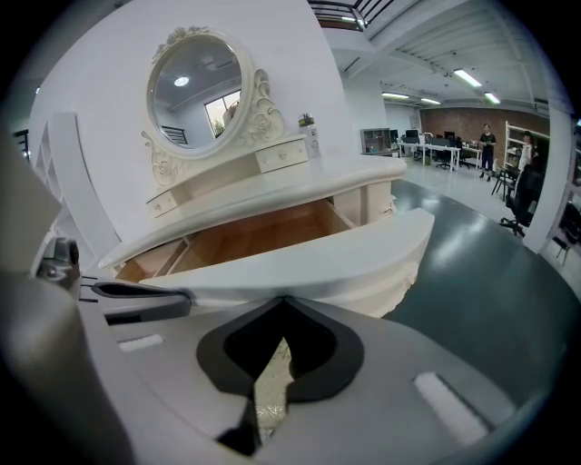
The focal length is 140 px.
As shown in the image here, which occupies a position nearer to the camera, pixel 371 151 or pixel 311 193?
pixel 311 193

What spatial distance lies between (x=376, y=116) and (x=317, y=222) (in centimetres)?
435.5

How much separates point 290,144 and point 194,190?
0.462 m

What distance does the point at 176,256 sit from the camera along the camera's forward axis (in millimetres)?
249

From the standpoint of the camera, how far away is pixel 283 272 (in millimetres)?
116

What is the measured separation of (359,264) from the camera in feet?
0.351

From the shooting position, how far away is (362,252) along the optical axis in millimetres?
112

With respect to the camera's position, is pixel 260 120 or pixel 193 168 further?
pixel 193 168

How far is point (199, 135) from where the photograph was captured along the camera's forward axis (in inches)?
136.24

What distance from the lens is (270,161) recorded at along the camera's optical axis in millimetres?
432

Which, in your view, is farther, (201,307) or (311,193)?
(311,193)

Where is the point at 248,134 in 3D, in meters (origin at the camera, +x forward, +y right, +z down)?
(0.473, -0.161, -0.382)

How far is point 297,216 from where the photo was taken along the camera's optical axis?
388 millimetres

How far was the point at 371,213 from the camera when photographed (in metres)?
0.260

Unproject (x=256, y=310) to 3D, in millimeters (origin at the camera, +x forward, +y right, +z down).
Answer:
(81, -21, 52)

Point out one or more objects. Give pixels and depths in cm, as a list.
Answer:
- curved worktop (271,195): 19.5 cm

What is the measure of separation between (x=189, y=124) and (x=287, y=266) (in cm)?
569.0

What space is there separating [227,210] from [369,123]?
14.101 feet
